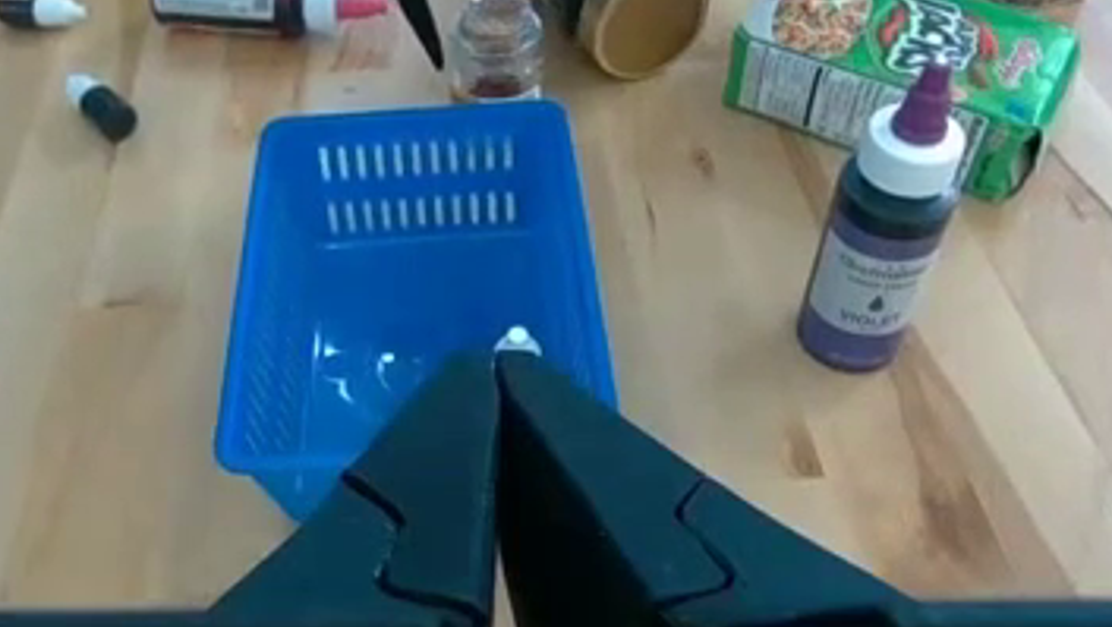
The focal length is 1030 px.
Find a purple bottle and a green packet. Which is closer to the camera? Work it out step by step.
Purple bottle: at (899, 184), depth ≈ 29.7 cm
Green packet: at (848, 26), depth ≈ 42.4 cm
Depths: 29.7 < 42.4
Answer: purple bottle
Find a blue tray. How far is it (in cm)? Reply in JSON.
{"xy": [414, 225], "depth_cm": 41.0}
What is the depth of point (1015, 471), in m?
0.323
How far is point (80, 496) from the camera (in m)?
0.344
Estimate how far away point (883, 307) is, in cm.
32.8
